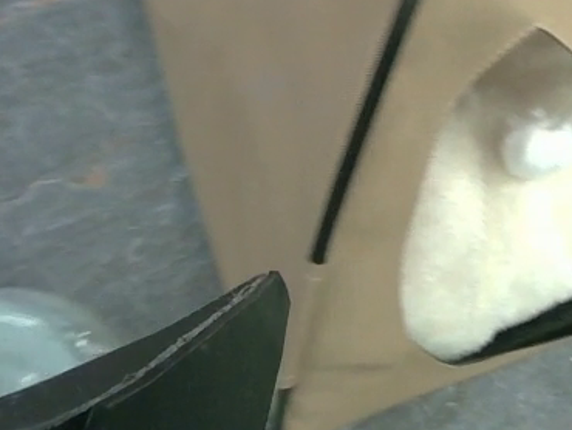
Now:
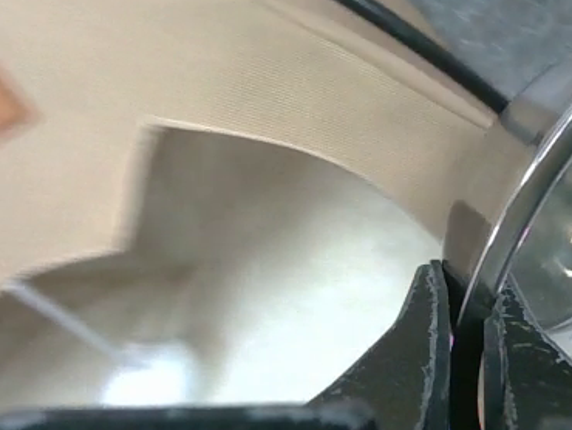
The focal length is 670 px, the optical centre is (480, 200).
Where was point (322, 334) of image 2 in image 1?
out of view
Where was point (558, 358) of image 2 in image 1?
on the gripper
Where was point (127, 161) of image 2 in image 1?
out of view
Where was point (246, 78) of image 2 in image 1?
out of view
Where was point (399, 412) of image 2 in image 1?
on the gripper
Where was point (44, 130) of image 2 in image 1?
out of view
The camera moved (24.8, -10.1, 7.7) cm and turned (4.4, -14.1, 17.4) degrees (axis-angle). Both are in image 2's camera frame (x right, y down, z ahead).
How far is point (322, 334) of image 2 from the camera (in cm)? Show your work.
Same point in image 1: out of view, so can't triangulate
Depth ~ 28.1 cm
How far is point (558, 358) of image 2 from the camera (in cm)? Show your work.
Same point in image 1: it moves with the camera, so can't triangulate
Depth ~ 9.4 cm
